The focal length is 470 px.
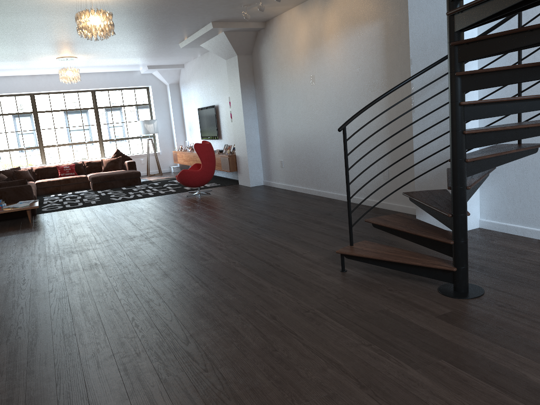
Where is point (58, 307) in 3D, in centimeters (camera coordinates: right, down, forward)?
(-166, 83, 369)

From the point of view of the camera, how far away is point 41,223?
743 cm

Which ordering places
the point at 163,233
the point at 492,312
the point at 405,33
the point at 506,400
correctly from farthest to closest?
the point at 163,233, the point at 405,33, the point at 492,312, the point at 506,400

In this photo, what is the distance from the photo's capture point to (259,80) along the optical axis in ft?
29.2

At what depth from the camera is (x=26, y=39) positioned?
26.0 ft

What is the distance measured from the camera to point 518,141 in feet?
12.2

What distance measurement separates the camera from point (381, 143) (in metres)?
4.01

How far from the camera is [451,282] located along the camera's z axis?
3283mm

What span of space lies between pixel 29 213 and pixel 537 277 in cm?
720

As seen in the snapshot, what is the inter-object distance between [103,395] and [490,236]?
371cm

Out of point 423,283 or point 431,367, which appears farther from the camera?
point 423,283

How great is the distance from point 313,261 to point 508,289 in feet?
5.28

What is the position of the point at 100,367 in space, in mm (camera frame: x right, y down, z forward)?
(-973, 945, 2683)

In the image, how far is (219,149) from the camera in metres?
11.5

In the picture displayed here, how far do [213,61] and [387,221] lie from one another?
8.11m

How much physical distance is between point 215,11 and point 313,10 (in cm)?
150

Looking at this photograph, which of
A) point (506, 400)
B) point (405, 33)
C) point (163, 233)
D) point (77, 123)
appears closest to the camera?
point (506, 400)

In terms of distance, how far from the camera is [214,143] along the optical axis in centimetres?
1170

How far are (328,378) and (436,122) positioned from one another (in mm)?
3262

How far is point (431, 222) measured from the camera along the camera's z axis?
5.06m

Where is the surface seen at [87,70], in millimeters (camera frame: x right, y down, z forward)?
(-4845, -3499, 12436)

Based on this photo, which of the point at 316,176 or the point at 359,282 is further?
the point at 316,176

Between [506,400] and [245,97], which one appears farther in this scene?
[245,97]
